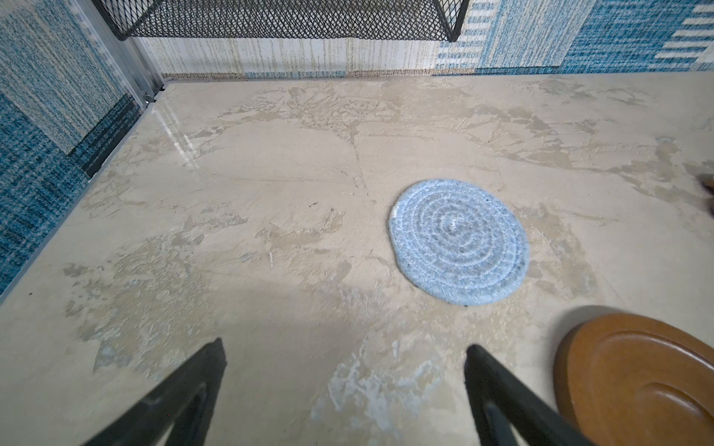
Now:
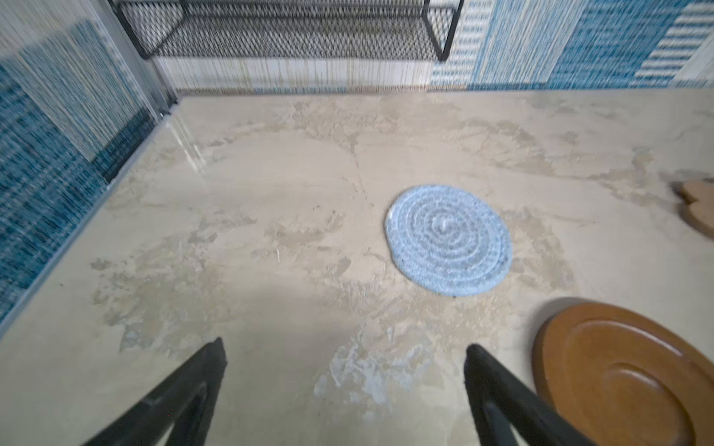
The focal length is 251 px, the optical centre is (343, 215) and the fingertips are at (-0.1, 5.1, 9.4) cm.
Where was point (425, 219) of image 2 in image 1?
[433, 217]
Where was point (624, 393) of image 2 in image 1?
[660, 418]
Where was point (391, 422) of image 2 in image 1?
out of view
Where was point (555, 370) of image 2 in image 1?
[582, 392]
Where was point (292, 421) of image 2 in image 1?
out of view
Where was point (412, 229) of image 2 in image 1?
[419, 230]
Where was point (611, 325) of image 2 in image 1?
[642, 340]
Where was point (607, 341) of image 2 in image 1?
[638, 358]
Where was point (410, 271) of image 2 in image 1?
[417, 277]
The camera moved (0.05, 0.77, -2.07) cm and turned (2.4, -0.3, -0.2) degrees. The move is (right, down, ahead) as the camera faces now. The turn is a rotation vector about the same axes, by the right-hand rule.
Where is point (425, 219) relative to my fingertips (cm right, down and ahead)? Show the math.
Same point in image 1: (433, 217)
Lens distortion: small, but non-square pixels can throw off triangulation
Depth ≈ 22.4 cm
Right of the camera = (x - centre x) * depth / focal length = (425 - 343) * 22.4 / 251 = 7.3 cm
Down from the camera = (y - centre y) * depth / focal length = (219 - 215) * 22.4 / 251 = 0.4 cm
Offset = (right, down, depth) - fingertips = (7.3, 0.4, 22.4) - (-0.1, 5.1, 9.4) = (7.4, -4.7, 13.0) cm
If I closed now, would that point be between the fingertips? no
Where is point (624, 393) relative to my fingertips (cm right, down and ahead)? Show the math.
Same point in image 1: (660, 418)
Lens distortion: small
Corrected for the turn = (660, 418) rotated by (-2.4, 0.3, 0.2) degrees = (674, 439)
Shift in x = 674 - 624 = 50 px
Pixels from centre = 674 - 343 = 331 px
Depth = (focal length * move right - pixels from centre * move ahead) / shift = (251 * 0.05 - 331 * (-2.07)) / 50 = (12.55 - (-685.17)) / 50 = 697.72 / 50 = 14.0 cm
Right of the camera ≈ 15.8 cm
Down from the camera ≈ 9.3 cm
Offset = (right, down, depth) - fingertips = (15.8, 9.3, 14.0) - (-0.1, 5.1, 9.4) = (15.9, 4.2, 4.6) cm
If I closed now, would that point be between the fingertips? no
